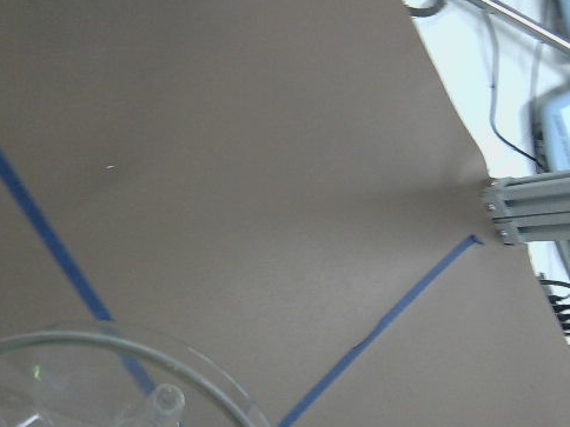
- Work out how far the surface at x=538, y=14 is from the surface at x=284, y=66.
- 0.547 m
- Given the surface at x=538, y=14 and the surface at x=426, y=339, return the one closer to the camera.
- the surface at x=426, y=339
- The surface at x=405, y=278 is how far from the camera?
- 0.519 m
- Please give distance of the surface at x=247, y=80 from the surface at x=426, y=339.
- 0.291 m
- Does the surface at x=395, y=251 fall at a range of less than 1 m from the camera?
- yes
